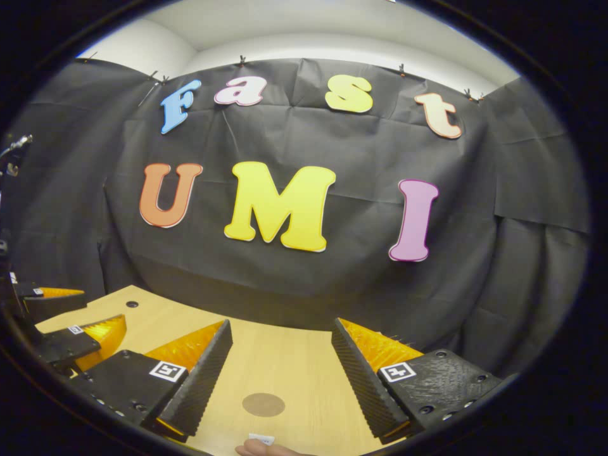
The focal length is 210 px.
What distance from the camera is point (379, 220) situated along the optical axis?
0.64 m

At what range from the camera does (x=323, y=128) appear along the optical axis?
67.6 cm

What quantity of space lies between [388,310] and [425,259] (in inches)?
9.93

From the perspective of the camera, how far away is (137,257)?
0.66 m

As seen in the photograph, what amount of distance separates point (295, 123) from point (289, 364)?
0.93 metres

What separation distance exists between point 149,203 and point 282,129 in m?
0.65

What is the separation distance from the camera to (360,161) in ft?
2.17

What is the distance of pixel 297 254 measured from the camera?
66.9cm

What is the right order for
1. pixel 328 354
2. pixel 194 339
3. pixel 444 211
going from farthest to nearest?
pixel 444 211, pixel 328 354, pixel 194 339

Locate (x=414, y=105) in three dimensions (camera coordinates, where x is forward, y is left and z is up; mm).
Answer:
(660, -521, 633)

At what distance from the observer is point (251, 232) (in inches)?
26.78

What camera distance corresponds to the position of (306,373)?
0.42 meters

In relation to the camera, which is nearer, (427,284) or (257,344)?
(257,344)

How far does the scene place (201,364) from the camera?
0.236 feet

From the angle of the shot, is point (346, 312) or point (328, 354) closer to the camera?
point (328, 354)

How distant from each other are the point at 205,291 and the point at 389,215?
2.382 ft

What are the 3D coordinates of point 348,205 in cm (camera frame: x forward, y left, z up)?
(65.5, -14.8, 8.4)

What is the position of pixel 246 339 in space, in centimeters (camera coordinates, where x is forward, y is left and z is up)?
(55.2, 18.0, -41.3)

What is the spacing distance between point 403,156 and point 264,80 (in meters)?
0.71

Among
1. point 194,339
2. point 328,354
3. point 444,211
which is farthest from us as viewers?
point 444,211

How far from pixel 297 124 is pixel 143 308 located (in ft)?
3.24

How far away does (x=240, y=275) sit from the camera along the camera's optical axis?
66.5cm

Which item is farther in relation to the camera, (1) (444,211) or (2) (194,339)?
(1) (444,211)
